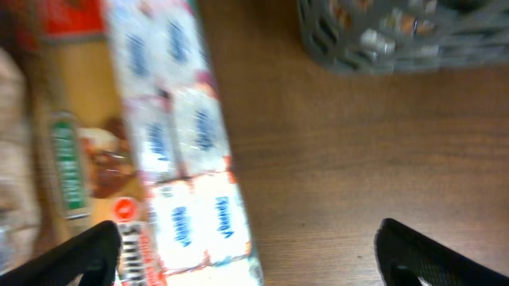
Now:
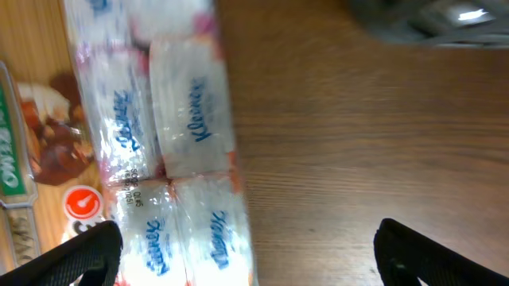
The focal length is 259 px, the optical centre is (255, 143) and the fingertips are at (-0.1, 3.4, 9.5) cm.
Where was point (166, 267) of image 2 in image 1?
[189, 240]
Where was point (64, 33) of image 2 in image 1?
[114, 91]
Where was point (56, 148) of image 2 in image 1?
[107, 171]
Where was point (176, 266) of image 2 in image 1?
[196, 239]
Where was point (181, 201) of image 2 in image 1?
[196, 192]
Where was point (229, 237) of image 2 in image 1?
[230, 214]
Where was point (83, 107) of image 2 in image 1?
[128, 136]
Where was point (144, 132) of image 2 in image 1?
[169, 148]
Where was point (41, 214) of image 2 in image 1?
[96, 220]
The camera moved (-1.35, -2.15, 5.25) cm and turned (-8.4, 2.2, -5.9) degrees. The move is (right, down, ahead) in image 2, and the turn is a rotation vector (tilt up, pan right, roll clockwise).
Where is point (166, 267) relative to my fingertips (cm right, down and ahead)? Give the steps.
In image 1: (189, 240)
Lens distortion: small
Without the rotation = (189, 240) rotated by (8.4, -2.2, 5.9) degrees = (174, 192)
Parallax in y = 192 - 267 = -75 px
Pixels from centre = 192 - 143 = 49 px
Depth = (focal length * move down - pixels from centre * move ahead) / parallax = (259 * (-2.15) - 49 * 5.25) / (-75) = (-556.85 - 257.25) / (-75) = -814.1 / (-75) = 10.9 cm
Right of the camera = (x - centre x) * depth / focal length = (166 - 255) * 10.9 / 259 = -3.7 cm
Down from the camera = (y - centre y) * depth / focal length = (267 - 143) * 10.9 / 259 = 5.2 cm
From the fingertips = (right, down, depth) - fingertips = (-3.7, 5.2, 10.9) - (-0.1, 3.4, 9.5) = (-3.6, 1.8, 1.4) cm
Is that point where the fingertips would close? no
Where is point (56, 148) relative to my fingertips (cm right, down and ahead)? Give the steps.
In image 1: (107, 171)
Lens distortion: small
Without the rotation = (107, 171) rotated by (8.4, -2.2, 5.9) degrees = (93, 117)
Parallax in x = 93 - 56 = 37 px
Pixels from centre = 93 - 255 = -162 px
Depth = (focal length * move right - pixels from centre * move ahead) / parallax = (259 * (-1.35) - (-162) * 5.25) / 37 = (-349.65 - (-850.5)) / 37 = 500.85 / 37 = 13.5 cm
Right of the camera = (x - centre x) * depth / focal length = (56 - 255) * 13.5 / 259 = -10.4 cm
Down from the camera = (y - centre y) * depth / focal length = (148 - 143) * 13.5 / 259 = 0.3 cm
From the fingertips = (right, down, depth) - fingertips = (-10.4, 0.3, 13.5) - (-0.1, 3.4, 9.5) = (-10.3, -3.1, 4.0) cm
Is that point where the fingertips would close? no
